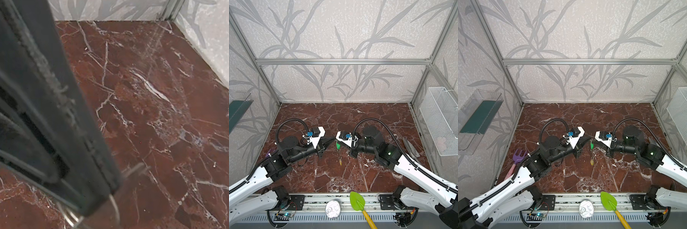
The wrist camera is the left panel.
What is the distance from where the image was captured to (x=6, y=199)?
15.60 inches

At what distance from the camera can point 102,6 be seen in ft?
2.627

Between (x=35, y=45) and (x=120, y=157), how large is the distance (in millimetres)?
440

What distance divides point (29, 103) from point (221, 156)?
55.8 centimetres

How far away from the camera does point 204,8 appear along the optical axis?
816mm

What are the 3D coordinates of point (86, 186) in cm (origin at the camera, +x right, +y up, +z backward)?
(-0.8, -1.8, -8.1)

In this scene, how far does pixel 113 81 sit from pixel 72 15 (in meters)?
0.263

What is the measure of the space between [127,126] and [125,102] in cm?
5.7

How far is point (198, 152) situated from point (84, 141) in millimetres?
520

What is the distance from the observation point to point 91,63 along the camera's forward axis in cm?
63.5

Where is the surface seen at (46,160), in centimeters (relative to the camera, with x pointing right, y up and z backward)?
(-1.9, -1.2, -8.3)

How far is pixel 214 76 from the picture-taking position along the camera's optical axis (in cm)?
74.8

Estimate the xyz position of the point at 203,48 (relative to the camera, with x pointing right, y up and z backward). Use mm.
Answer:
(213, 157, -821)

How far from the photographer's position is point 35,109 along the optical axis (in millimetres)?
74

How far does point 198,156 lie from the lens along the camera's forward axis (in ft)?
1.878

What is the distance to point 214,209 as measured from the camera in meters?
0.512

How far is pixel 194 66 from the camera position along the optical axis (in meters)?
0.748
